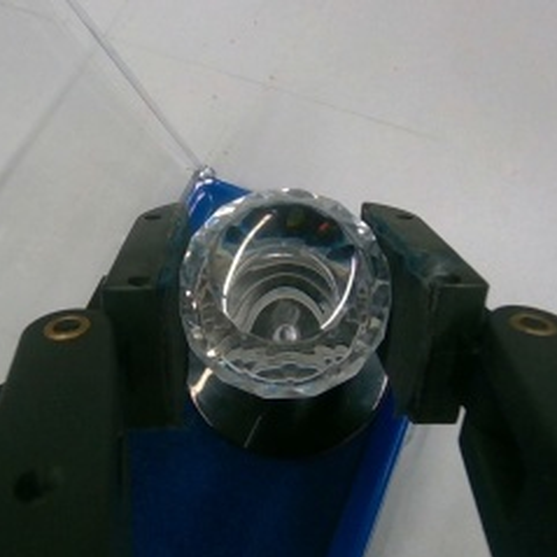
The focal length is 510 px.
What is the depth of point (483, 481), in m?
0.07
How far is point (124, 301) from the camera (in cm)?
7.9
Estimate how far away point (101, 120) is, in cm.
18.7
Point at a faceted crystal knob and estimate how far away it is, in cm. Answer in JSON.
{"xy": [285, 273], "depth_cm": 9.6}
